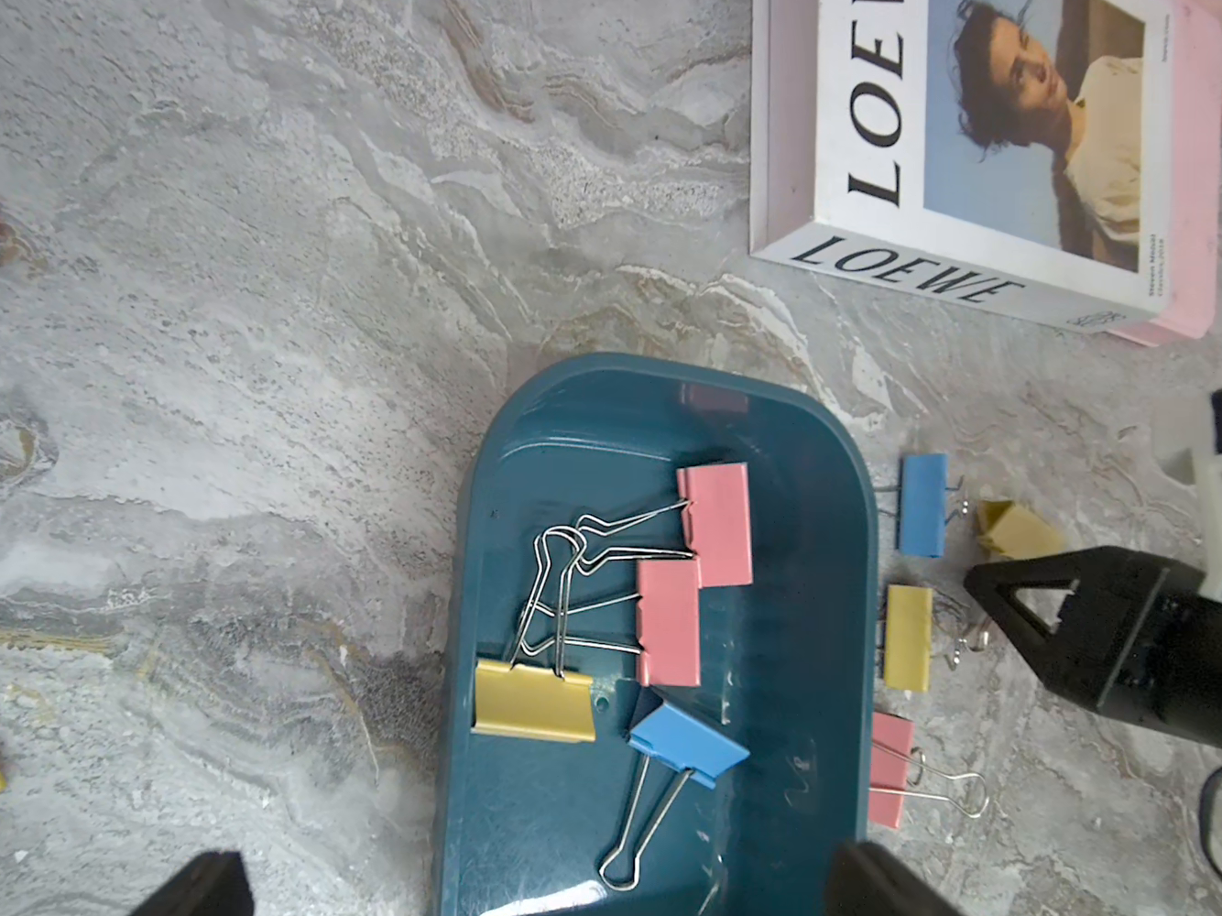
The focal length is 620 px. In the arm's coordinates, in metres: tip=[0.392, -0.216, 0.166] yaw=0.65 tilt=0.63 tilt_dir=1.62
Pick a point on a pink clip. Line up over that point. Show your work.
Pink clip: at (714, 485)
Where the gripper would land: (387, 676)
Offset right in the image ≈ 0.134 m
Offset up in the image ≈ 0.069 m
Image right, in the arm's axes = (cos(yaw), sin(yaw)) = (cos(0.65), sin(0.65)) = (0.796, 0.605)
Image up, in the arm's axes = (-sin(yaw), cos(yaw)) = (-0.605, 0.796)
Move = offset right × image right + offset up × image up = 0.134 × (0.796, 0.605) + 0.069 × (-0.605, 0.796) = (0.065, 0.136) m
Goal = tip + move = (0.392, -0.216) + (0.065, 0.136) = (0.457, -0.080) m
Distance to move = √(0.065² + 0.136²) = 0.151 m
Lined up to begin with (within 0.02 m)? 0.151 ≥ 0.02, so no
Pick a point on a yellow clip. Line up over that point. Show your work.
Yellow clip: at (530, 703)
Where the gripper would land: (387, 676)
Offset right in the image ≈ 0.053 m
Offset up in the image ≈ -0.011 m
Image right, in the arm's axes = (cos(yaw), sin(yaw)) = (cos(0.65), sin(0.65)) = (0.796, 0.605)
Image up, in the arm's axes = (-sin(yaw), cos(yaw)) = (-0.605, 0.796)
Move = offset right × image right + offset up × image up = 0.053 × (0.796, 0.605) + (-0.011) × (-0.605, 0.796) = (0.049, 0.023) m
Goal = tip + move = (0.392, -0.216) + (0.049, 0.023) = (0.441, -0.193) m
Distance to move = √(0.049² + 0.023²) = 0.054 m
Lined up to begin with (within 0.02 m)? 0.054 ≥ 0.02, so no
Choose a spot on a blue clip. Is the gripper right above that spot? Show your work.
Blue clip: at (928, 466)
Where the gripper would land: (387, 676)
Offset right in the image ≈ 0.275 m
Offset up in the image ≈ 0.082 m
Image right, in the arm's axes = (cos(yaw), sin(yaw)) = (cos(0.65), sin(0.65)) = (0.796, 0.605)
Image up, in the arm's axes = (-sin(yaw), cos(yaw)) = (-0.605, 0.796)
Move = offset right × image right + offset up × image up = 0.275 × (0.796, 0.605) + 0.082 × (-0.605, 0.796) = (0.169, 0.232) m
Goal = tip + move = (0.392, -0.216) + (0.169, 0.232) = (0.561, 0.016) m
Distance to move = √(0.169² + 0.232²) = 0.287 m
Lined up (within 0.02 m)? 0.287 ≥ 0.02, so no
